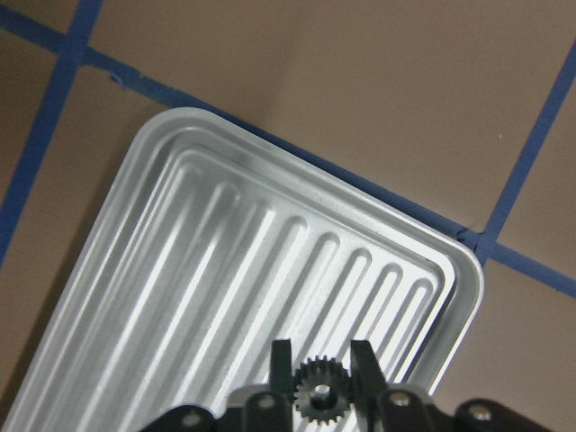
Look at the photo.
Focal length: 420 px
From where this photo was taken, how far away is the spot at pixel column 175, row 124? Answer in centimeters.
From where the picture was taken, the spot at pixel column 175, row 124 is about 20.3 cm away.
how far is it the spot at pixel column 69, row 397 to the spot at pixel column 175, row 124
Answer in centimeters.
A straight line from the spot at pixel column 69, row 397 to the spot at pixel column 175, row 124 would be 15.2 cm long.
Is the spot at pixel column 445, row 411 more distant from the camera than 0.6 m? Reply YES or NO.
NO.
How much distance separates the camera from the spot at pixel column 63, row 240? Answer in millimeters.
The range from the camera to the spot at pixel column 63, row 240 is 208 mm.
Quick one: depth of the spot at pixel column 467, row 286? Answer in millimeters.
The camera sees the spot at pixel column 467, row 286 at a depth of 237 mm.
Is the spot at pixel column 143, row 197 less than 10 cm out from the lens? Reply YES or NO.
NO.
